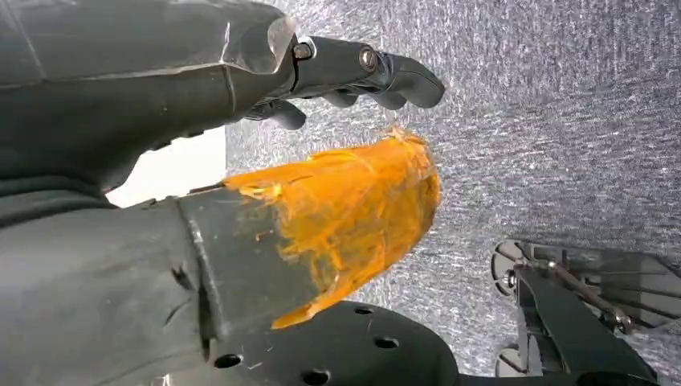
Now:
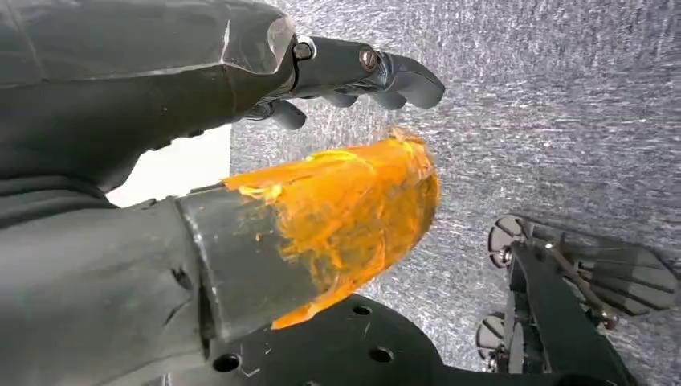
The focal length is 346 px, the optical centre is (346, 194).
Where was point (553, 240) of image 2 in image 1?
[555, 258]
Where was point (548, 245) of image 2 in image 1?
[551, 263]
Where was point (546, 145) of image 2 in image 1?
[531, 167]
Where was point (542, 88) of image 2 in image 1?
[518, 115]
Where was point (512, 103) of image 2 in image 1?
[493, 132]
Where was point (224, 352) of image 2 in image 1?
[225, 352]
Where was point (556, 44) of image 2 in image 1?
[523, 75]
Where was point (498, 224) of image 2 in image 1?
[498, 250]
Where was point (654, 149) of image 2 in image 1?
[633, 158]
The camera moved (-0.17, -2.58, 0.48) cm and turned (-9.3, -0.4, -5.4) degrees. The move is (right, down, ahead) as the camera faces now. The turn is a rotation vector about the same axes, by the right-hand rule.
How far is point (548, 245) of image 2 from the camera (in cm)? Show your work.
In image 1: (551, 263)
Lens distortion: small
Without the rotation = (551, 263) rotated by (9.3, 0.4, 5.4) degrees = (545, 225)
Shift in y = 225 - 245 = -20 px
Pixels from centre = 225 - 194 = 31 px
Depth = (focal length · move down - pixels from centre · move ahead) / shift = (346 · (-2.58) - 31 · 0.48) / (-20) = (-892.68 - 14.88) / (-20) = -907.56 / (-20) = 45.4 cm
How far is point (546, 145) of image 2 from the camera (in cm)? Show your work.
In image 1: (531, 167)
Lens distortion: small
Without the rotation = (531, 167) rotated by (9.3, 0.4, 5.4) degrees = (543, 128)
Shift in y = 128 - 145 = -17 px
Pixels from centre = 128 - 194 = -66 px
Depth = (focal length · move down - pixels from centre · move ahead) / shift = (346 · (-2.58) - (-66) · 0.48) / (-17) = (-892.68 - (-31.68)) / (-17) = -861 / (-17) = 50.6 cm
